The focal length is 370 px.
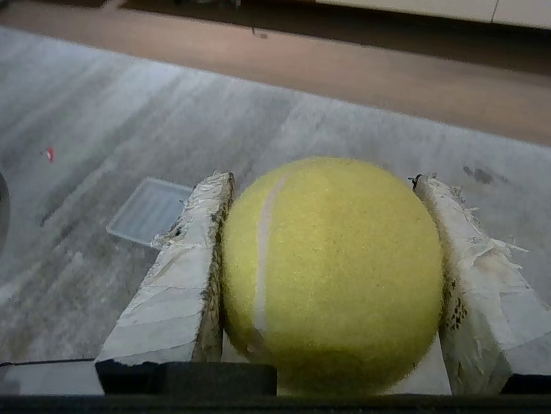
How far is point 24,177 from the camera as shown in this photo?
1.120m

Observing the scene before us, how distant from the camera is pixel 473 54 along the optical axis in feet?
3.807

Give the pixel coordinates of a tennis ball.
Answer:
(333, 269)

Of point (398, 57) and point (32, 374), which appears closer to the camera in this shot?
point (32, 374)

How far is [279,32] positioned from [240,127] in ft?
1.759

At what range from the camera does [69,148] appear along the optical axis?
3.841 ft

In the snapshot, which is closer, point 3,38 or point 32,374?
point 32,374

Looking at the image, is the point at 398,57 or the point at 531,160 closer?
the point at 531,160

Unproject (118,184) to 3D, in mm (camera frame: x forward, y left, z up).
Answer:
(1042, 432, 62)

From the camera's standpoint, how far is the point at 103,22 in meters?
1.682

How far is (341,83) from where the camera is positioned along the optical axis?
1.169 m

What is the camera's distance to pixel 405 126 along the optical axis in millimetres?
1011

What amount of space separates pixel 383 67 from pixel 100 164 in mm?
927

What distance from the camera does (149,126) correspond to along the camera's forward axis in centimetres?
117.6

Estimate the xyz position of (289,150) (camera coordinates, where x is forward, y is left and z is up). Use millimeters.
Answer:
(1017, -39, 152)

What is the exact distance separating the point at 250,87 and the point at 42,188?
68.8cm

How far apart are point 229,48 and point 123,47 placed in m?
0.459

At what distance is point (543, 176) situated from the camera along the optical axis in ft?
2.762
